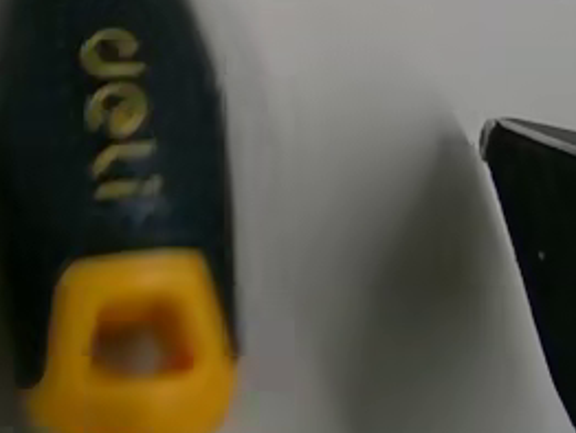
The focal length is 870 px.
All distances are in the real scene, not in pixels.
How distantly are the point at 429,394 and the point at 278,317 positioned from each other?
0.062ft

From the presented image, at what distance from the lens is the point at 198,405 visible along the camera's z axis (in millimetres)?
81

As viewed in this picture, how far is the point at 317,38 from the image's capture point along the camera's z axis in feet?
0.35

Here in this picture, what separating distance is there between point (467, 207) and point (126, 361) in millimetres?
47

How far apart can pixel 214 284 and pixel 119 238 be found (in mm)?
10

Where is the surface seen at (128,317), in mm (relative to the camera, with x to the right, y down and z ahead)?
(-15, 9, 80)

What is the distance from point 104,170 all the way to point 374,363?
41 millimetres

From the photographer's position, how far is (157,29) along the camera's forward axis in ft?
0.28

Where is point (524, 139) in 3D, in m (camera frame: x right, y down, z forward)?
(0.024, -0.008, 0.092)

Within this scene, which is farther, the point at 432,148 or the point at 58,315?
the point at 432,148

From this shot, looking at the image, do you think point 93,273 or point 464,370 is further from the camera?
point 464,370

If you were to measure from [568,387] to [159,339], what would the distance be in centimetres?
4.0

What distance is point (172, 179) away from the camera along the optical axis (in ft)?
0.27

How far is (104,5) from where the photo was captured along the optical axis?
85 millimetres

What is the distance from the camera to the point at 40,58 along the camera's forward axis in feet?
0.27

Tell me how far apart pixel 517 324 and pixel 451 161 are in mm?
20

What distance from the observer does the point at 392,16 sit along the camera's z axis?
109mm

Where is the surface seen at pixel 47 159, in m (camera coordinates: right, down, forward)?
(-0.023, -0.005, 0.081)

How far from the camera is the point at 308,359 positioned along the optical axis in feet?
0.33

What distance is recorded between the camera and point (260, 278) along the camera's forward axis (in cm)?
10.1
